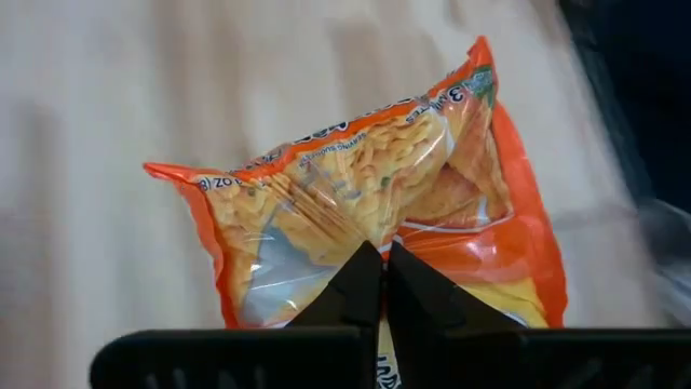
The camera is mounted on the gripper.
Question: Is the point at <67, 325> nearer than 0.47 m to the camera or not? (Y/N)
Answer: Y.

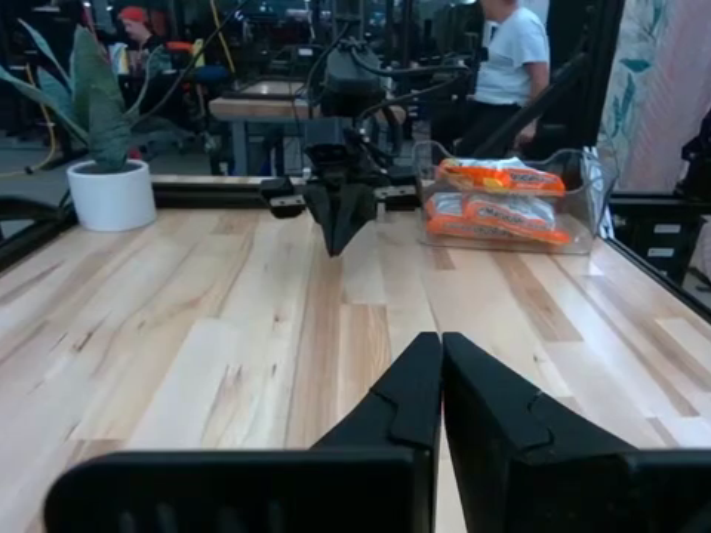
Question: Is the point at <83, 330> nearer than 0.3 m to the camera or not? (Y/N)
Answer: N.

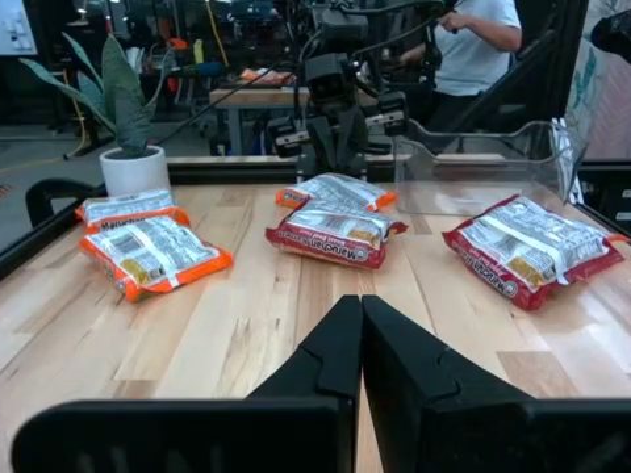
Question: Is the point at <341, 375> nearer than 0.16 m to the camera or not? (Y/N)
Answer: Y.

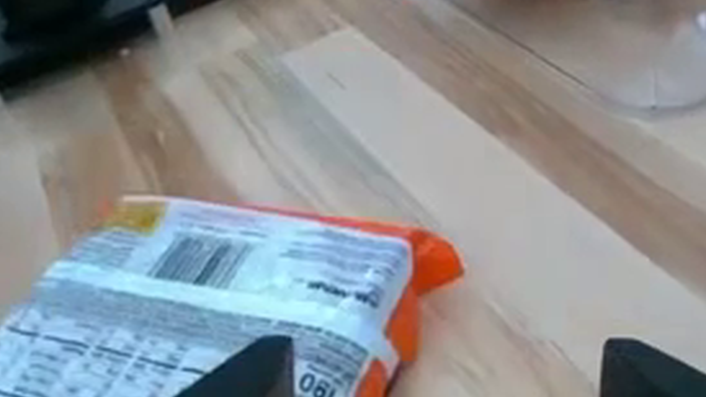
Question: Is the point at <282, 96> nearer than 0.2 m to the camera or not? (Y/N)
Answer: N.

